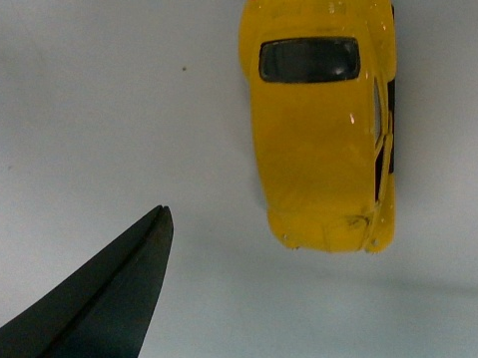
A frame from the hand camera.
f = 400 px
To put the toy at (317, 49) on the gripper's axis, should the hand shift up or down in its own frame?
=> up
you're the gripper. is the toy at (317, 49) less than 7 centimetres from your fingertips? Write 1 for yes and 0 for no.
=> 1
